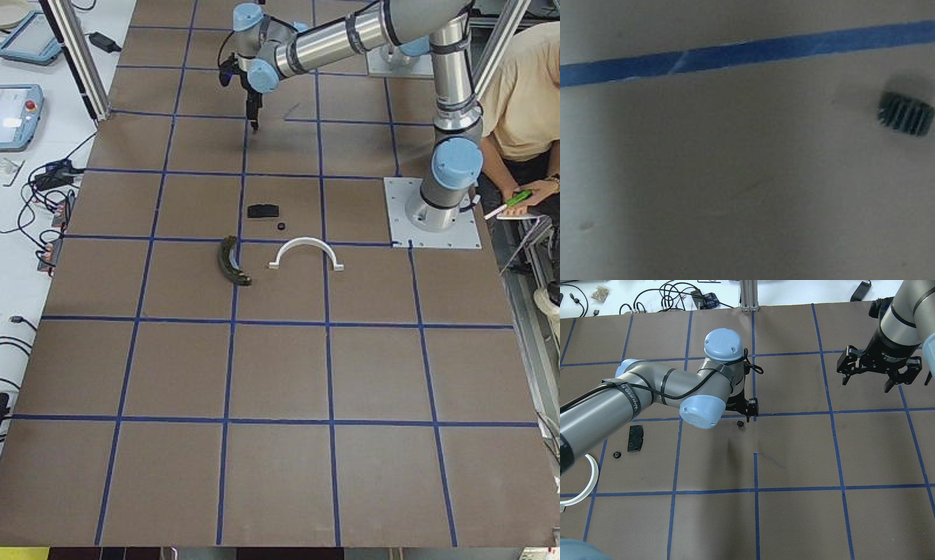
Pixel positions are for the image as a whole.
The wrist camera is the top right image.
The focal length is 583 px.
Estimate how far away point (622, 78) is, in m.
0.261
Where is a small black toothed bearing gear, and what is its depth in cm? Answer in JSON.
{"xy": [905, 113], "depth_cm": 25.4}
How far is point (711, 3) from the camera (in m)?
0.252
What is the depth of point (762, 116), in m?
0.262
